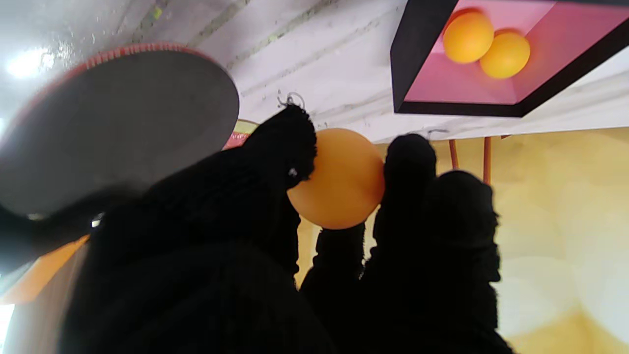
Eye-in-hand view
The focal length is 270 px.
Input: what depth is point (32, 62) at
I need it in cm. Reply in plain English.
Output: Looks like 30.7 cm.
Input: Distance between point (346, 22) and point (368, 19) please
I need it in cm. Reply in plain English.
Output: Straight line: 2.0 cm.
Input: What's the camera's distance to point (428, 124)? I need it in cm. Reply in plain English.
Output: About 43.6 cm from the camera.
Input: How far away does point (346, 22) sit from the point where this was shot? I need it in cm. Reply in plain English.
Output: Estimated at 24.7 cm.
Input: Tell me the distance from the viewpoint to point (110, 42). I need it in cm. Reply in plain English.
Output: Depth: 27.5 cm.
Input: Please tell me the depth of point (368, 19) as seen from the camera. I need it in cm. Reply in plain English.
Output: About 24.3 cm.
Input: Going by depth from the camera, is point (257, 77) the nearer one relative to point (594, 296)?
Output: Yep.
